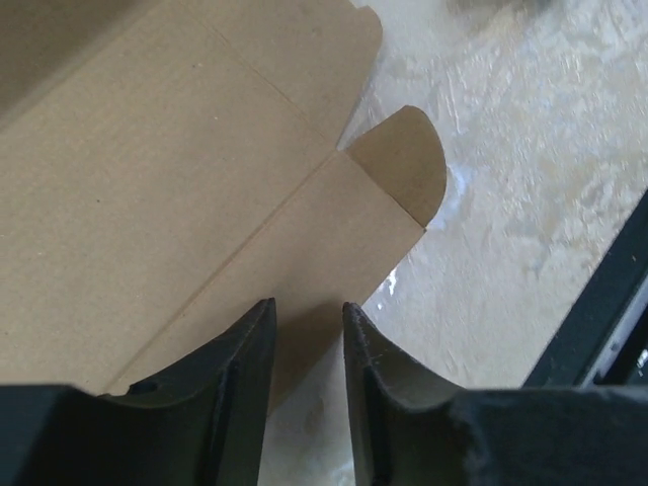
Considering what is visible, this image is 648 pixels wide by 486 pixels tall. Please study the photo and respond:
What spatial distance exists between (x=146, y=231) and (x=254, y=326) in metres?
0.061

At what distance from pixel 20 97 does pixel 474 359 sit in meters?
0.202

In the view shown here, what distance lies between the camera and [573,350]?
178 millimetres

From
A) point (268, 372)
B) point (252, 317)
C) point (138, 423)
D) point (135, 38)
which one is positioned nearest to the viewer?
point (138, 423)

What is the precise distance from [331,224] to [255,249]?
0.102ft

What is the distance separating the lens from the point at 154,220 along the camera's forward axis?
0.144m

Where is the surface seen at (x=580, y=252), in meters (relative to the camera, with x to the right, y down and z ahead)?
(0.116, 0.003, 0.182)

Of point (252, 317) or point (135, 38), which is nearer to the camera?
point (252, 317)

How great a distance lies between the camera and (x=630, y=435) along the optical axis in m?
0.032

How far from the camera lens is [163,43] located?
15.1 cm

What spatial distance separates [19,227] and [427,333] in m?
0.157

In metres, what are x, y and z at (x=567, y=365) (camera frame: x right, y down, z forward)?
(0.107, 0.054, 0.176)

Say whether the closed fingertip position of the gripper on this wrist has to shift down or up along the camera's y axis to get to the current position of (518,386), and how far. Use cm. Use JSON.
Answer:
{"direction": "down", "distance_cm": 3.9}

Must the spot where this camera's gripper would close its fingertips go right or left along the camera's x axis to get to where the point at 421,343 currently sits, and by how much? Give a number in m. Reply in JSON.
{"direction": "right", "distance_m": 0.046}

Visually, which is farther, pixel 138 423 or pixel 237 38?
pixel 237 38

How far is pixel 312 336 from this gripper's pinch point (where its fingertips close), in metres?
0.011

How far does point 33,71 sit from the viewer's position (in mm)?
141

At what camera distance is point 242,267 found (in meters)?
0.150

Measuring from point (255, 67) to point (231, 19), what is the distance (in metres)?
0.021

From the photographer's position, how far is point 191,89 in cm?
15.2

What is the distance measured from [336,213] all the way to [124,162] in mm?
81

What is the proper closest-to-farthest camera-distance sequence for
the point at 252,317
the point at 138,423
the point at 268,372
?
the point at 138,423 < the point at 268,372 < the point at 252,317

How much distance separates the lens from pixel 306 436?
0.153 metres

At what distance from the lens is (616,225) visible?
0.187m

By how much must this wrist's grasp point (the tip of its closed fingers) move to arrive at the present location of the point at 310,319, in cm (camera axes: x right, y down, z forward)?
(0.0, 0.4, 0.5)

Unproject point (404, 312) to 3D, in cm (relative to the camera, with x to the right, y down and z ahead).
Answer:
(3.1, 2.7, 16.3)

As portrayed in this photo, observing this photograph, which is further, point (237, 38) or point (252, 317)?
point (237, 38)
